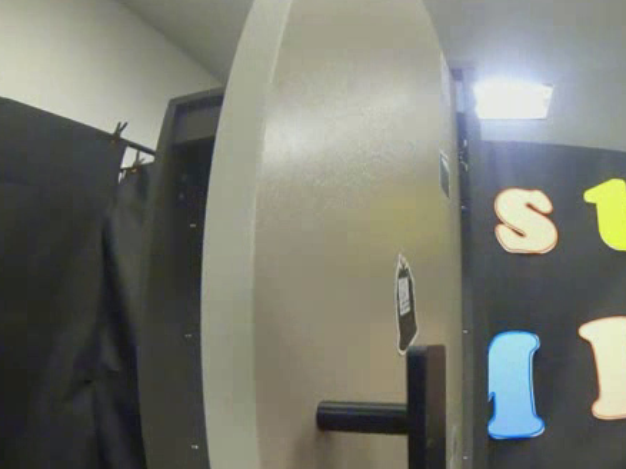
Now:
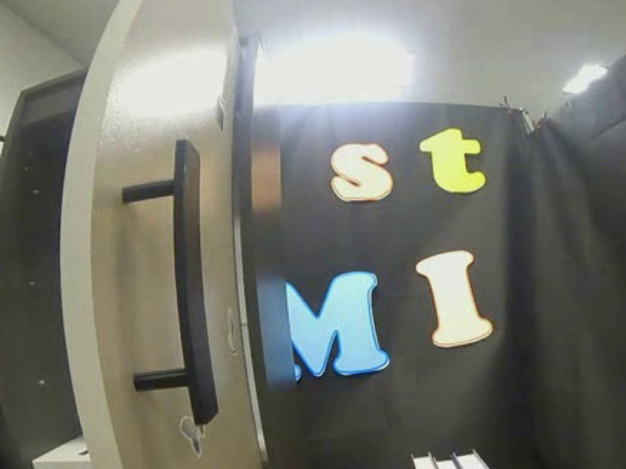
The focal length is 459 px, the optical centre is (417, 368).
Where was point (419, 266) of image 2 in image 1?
[582, 330]
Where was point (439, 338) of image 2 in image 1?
[599, 409]
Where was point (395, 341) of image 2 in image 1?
[553, 408]
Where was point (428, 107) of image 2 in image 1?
[589, 153]
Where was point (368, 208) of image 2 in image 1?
[532, 261]
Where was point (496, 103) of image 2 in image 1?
out of view
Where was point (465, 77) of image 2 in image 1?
[601, 116]
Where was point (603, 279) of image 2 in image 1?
out of view
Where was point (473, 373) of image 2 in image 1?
out of view
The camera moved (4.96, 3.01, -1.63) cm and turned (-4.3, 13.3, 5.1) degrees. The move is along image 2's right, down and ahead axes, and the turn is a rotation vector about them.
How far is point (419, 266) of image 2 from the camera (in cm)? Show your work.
Same point in image 1: (582, 330)
Lens distortion: too large to triangulate
Depth by eye ~ 42.2 cm
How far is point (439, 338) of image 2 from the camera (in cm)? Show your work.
Same point in image 1: (599, 409)
Lens distortion: too large to triangulate
Depth by eye ~ 41.8 cm
